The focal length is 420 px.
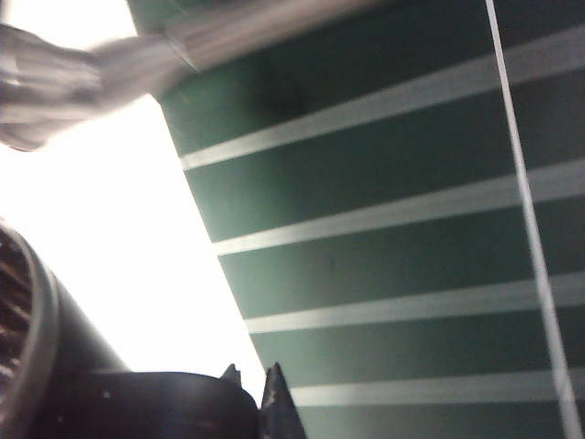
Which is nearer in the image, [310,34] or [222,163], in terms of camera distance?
[310,34]

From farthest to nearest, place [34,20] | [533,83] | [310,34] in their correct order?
[34,20], [310,34], [533,83]

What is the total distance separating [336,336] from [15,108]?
10.59 inches

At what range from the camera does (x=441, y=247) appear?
0.964 feet

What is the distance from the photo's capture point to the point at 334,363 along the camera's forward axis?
35.7 cm

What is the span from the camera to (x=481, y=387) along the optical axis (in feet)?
1.041

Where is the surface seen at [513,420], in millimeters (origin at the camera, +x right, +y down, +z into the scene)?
(168, 152, 316)

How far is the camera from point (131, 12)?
30.5cm

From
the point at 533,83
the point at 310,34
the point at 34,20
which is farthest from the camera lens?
the point at 34,20

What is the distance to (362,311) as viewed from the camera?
0.331 m

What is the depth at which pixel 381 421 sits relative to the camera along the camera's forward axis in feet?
1.192

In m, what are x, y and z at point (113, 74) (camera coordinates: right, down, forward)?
(-0.098, -0.080, 0.232)

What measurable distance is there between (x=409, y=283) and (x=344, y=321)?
6.4 cm

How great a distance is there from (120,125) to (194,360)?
0.694 feet

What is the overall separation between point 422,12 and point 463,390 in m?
0.273

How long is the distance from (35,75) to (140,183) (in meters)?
0.147

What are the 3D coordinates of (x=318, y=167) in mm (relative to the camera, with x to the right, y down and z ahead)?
(19, -38, 304)

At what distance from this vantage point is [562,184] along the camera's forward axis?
0.258 m

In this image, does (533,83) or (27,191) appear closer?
(533,83)

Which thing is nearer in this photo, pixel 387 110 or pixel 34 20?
pixel 387 110

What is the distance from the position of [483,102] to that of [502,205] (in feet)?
0.222

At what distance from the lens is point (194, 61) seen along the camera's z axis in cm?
22.9

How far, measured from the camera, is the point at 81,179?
320mm
